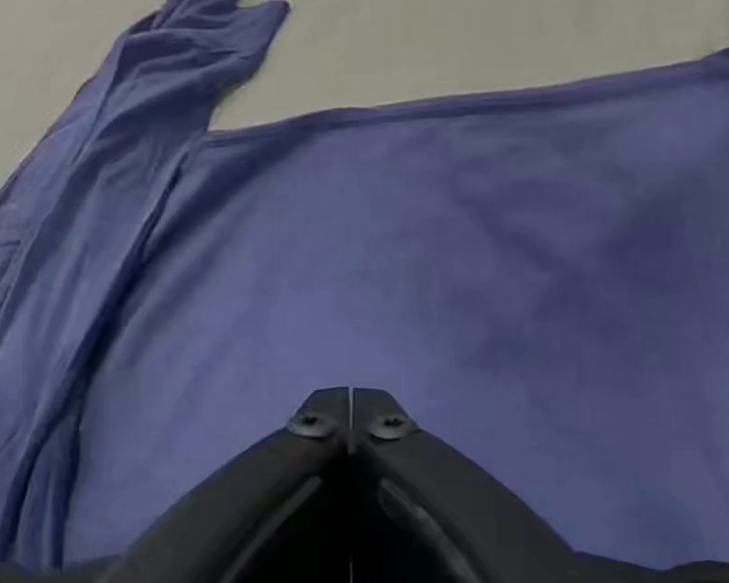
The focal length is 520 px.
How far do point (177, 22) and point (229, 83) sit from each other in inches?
3.18

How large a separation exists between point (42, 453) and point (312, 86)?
257mm

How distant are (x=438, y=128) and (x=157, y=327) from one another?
0.575 ft

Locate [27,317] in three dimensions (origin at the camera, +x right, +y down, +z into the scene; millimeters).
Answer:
(-202, 26, 276)

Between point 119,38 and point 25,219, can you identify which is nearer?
point 25,219

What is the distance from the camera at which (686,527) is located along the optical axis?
16.2 cm

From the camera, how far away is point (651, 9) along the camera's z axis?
234 mm

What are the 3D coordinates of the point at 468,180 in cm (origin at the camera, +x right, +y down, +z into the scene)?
(4.8, -5.0, 23.3)

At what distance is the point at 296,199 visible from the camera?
25.8cm

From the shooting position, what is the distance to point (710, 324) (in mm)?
180

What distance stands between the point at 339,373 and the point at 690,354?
14.2 centimetres

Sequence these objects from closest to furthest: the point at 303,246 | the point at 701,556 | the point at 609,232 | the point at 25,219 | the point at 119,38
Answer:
the point at 701,556
the point at 609,232
the point at 303,246
the point at 25,219
the point at 119,38

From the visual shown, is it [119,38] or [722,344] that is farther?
[119,38]

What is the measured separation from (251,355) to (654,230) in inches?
7.24

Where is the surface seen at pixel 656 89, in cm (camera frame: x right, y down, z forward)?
(14.5, -9.1, 21.7)

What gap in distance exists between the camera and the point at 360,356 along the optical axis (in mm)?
221

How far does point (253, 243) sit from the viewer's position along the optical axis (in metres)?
0.26

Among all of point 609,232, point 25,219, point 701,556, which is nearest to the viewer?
point 701,556

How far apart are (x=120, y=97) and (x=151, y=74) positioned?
0.03 meters

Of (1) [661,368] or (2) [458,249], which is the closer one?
(1) [661,368]

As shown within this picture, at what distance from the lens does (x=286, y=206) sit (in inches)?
10.17

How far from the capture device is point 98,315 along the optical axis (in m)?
0.26

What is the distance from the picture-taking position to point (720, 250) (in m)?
0.19
